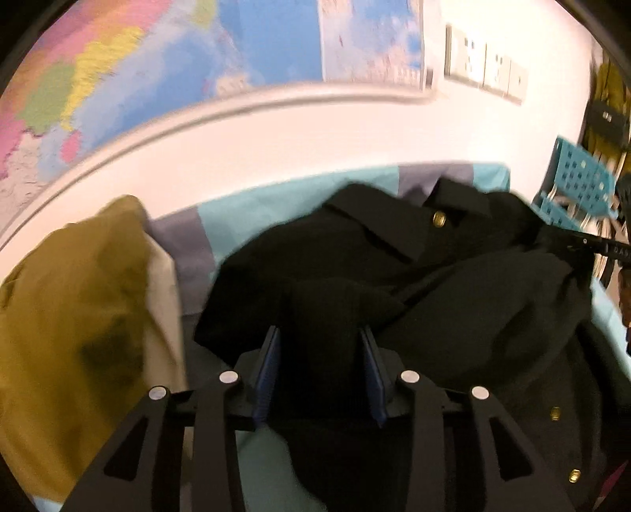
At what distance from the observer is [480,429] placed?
0.155ft

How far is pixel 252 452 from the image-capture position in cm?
11.9

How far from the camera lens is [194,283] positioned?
21.5cm

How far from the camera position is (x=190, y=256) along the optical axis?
0.782 ft

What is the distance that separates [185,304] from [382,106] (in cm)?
29.5

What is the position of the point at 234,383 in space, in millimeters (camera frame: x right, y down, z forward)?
(-29, 41, 75)

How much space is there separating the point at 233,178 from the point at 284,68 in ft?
0.414

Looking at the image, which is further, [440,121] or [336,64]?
[440,121]

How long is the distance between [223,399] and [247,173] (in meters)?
0.226

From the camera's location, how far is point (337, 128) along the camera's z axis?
9.16 inches

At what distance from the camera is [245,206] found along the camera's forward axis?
0.806ft

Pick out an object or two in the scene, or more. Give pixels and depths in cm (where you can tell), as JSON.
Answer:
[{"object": "ochre garment", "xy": [71, 315]}, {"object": "black coat", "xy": [454, 284]}, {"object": "bed", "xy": [245, 213], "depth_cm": 24.7}]

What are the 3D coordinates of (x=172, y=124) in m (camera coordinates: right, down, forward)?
(-0.136, -0.134, 0.169)

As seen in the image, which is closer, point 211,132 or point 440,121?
point 211,132

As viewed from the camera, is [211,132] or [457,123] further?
[457,123]

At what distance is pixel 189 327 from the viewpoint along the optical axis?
0.610ft

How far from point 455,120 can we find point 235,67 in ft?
0.965

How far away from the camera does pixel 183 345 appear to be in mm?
173
